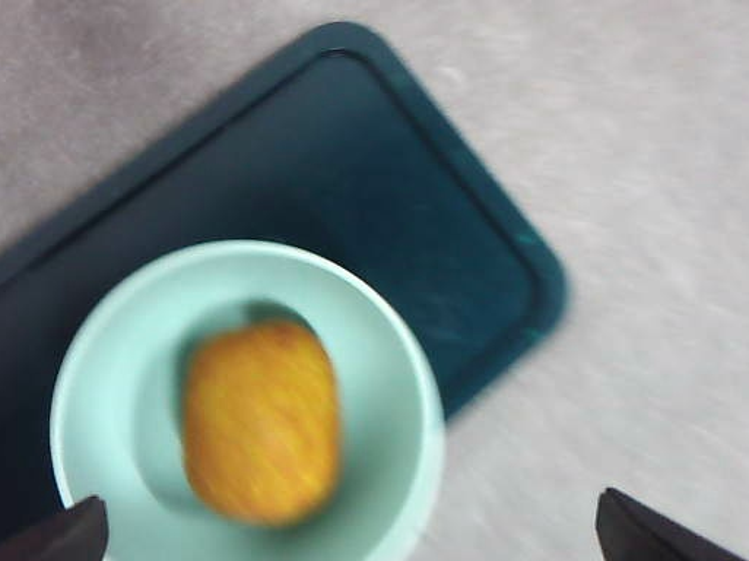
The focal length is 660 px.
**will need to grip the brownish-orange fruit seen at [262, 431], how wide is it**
5.4 centimeters

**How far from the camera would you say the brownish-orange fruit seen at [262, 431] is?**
22.6 centimeters

